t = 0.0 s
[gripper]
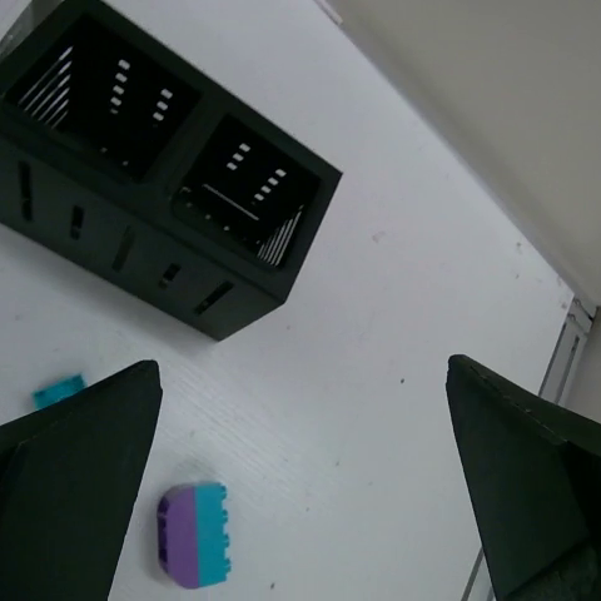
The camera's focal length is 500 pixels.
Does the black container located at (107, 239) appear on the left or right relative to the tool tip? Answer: left
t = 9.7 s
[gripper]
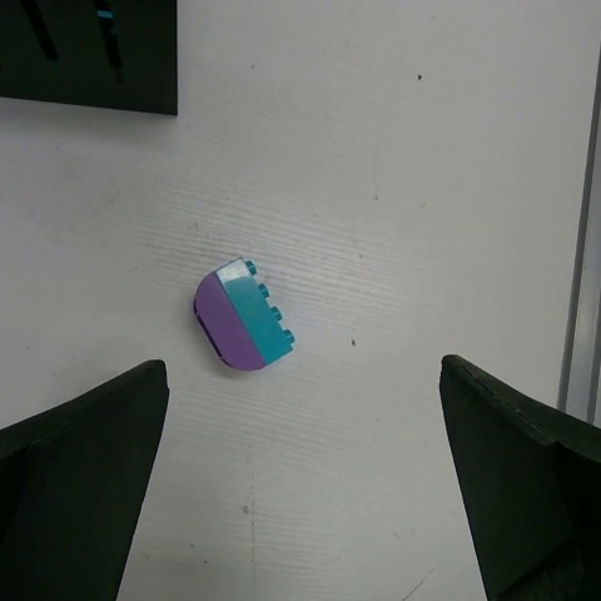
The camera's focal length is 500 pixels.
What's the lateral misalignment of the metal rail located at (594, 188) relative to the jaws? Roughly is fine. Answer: right: 0.24 m
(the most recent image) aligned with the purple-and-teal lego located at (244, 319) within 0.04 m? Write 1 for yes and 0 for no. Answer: 0
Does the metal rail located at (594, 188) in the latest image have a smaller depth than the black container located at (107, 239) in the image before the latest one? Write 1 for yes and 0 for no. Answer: 0
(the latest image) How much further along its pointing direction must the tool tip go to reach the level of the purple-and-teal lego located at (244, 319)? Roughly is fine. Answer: around 0.10 m
